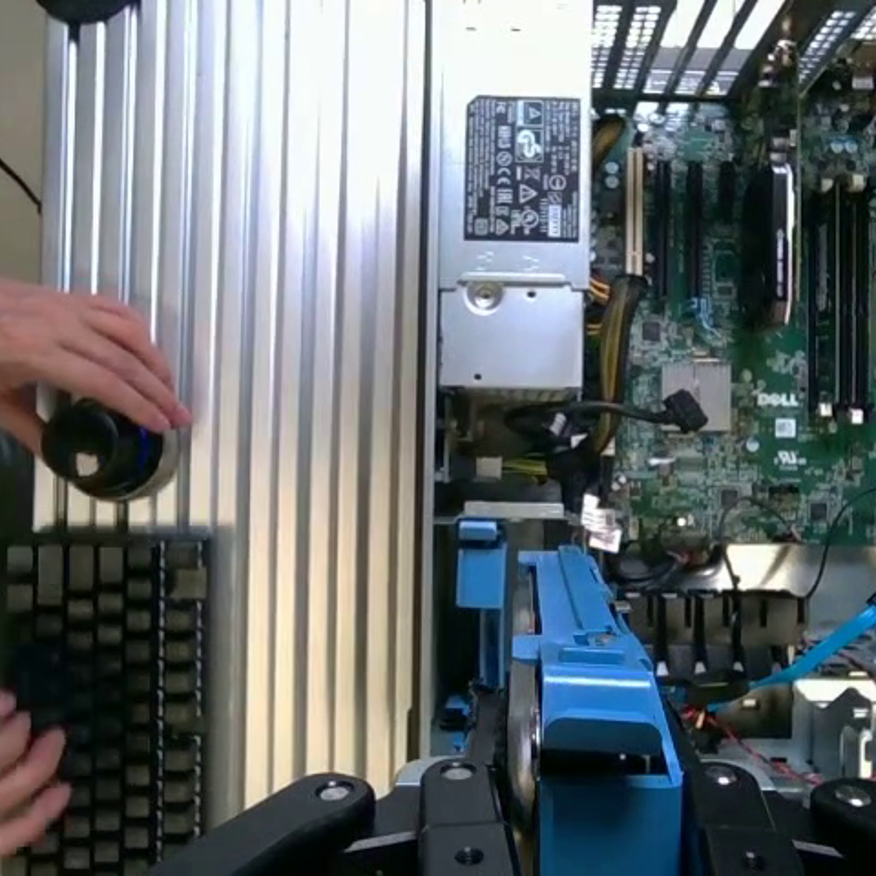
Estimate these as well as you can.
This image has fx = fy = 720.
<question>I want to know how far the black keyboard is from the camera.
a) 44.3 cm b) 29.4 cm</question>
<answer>a) 44.3 cm</answer>
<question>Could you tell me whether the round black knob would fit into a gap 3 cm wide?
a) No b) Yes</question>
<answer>a) No</answer>
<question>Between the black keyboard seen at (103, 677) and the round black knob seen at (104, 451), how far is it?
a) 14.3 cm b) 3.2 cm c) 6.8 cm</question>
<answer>a) 14.3 cm</answer>
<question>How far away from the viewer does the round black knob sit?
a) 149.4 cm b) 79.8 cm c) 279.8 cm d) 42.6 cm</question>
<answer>d) 42.6 cm</answer>
